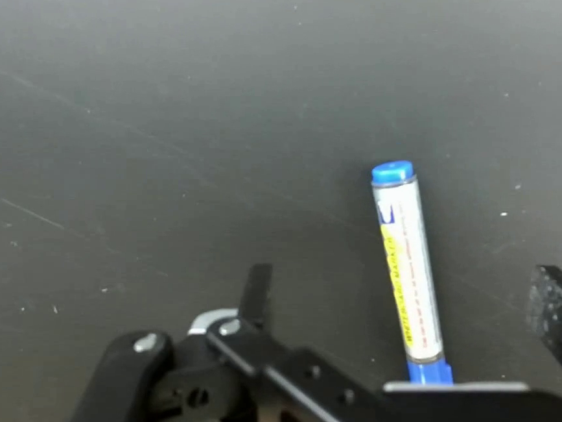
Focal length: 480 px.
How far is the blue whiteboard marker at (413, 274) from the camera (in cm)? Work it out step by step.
Actual span ≈ 1.8 cm
Edges: (390, 278), (431, 271)
Span in pixels = √((431 − 390)² + (278 − 271)²) = 42 px
Distance from the camera = focal length × actual span / span in pixels = 480 × 1.8 / 42 = 20.6 cm
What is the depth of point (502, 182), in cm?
20.9
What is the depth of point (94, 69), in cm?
20.7
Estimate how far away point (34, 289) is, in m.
0.244
